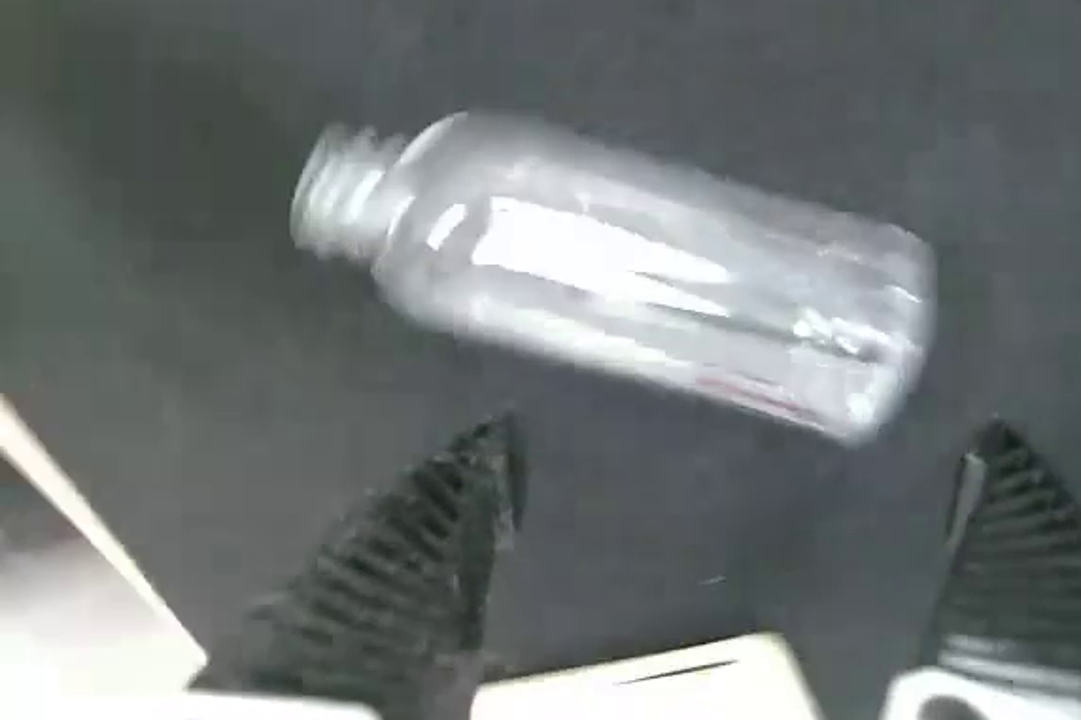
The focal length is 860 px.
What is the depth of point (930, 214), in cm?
17.7
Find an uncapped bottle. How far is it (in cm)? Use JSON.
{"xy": [624, 267], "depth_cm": 18.4}
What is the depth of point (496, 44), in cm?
16.6
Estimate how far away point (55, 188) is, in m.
0.18
